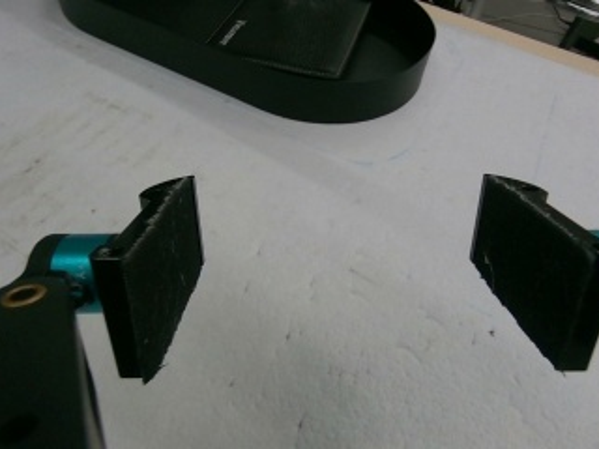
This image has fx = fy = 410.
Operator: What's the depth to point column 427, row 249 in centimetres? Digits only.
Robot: 19.4
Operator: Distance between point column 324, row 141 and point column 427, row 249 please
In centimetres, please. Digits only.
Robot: 8.8
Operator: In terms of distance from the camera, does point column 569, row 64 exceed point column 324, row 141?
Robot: Yep.
